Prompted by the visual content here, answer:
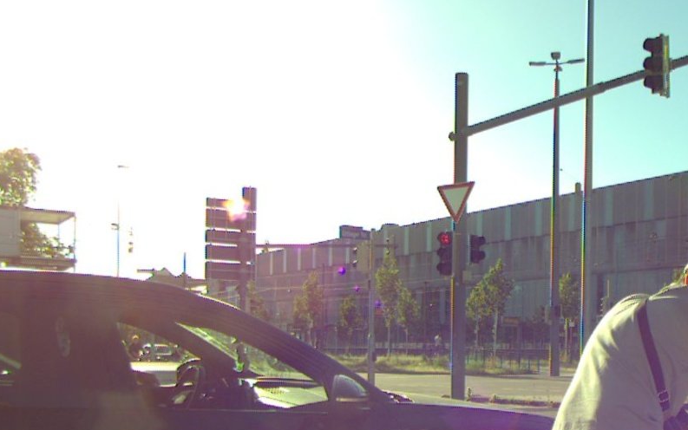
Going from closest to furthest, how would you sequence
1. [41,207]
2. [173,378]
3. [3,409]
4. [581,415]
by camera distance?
1. [581,415]
2. [3,409]
3. [173,378]
4. [41,207]

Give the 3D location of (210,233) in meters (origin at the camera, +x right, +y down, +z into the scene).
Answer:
(-5.02, 0.77, 33.44)

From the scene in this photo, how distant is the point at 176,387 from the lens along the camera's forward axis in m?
4.51

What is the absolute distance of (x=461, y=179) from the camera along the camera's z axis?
1626 cm

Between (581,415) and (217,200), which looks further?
(217,200)

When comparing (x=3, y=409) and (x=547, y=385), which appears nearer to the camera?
(x=547, y=385)

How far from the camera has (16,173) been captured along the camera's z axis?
68.2m

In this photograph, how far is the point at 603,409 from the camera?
236cm

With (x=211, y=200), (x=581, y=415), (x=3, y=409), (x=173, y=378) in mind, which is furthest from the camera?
(x=211, y=200)

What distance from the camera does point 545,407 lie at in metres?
2.51

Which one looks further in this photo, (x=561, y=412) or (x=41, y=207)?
(x=41, y=207)

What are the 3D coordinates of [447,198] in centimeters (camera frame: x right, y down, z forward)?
(199, -30, 1639)

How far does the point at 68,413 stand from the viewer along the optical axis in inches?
122

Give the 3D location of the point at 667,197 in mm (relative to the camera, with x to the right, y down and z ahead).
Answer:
(30170, -1601, 78051)

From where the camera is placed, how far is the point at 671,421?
256cm

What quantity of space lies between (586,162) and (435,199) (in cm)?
515

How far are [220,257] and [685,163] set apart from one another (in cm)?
5659

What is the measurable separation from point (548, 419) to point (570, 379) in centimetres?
14

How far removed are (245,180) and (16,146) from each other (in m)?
41.0

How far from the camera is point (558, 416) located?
246cm

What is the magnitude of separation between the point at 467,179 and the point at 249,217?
1878 centimetres

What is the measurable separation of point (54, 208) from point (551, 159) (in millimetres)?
28144

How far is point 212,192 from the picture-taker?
110 ft
